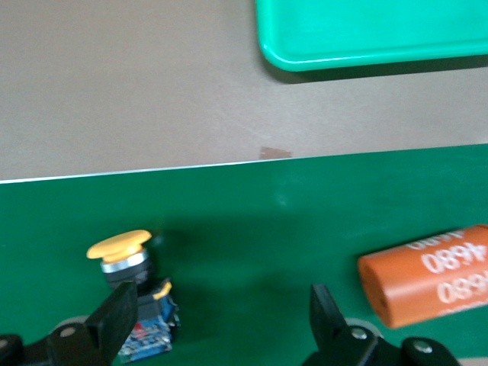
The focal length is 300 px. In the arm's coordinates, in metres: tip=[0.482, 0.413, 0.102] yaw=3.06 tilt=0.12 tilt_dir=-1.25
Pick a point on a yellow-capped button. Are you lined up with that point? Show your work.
Yellow-capped button: at (116, 248)
Spot straight below the gripper: (232, 268)
Gap right in the picture ≈ -0.072 m
Gap up in the picture ≈ 0.020 m
Picture right, in the arm's axes = (cos(yaw), sin(yaw)) = (cos(3.06), sin(3.06)) = (-0.997, 0.082)
Picture up, in the arm's axes = (-sin(yaw), cos(yaw)) = (-0.082, -0.997)
Move = gap right · picture right + gap up · picture up = -0.072 · (-0.997, 0.082) + 0.020 · (-0.082, -0.997) = (0.070, -0.026) m
Target = tip + move = (0.482, 0.413) + (0.070, -0.026) = (0.552, 0.387) m
Length of the move = √(0.070² + (-0.026)²) = 0.075 m
Lined up (within 0.02 m)? 0.075 ≥ 0.02, so no
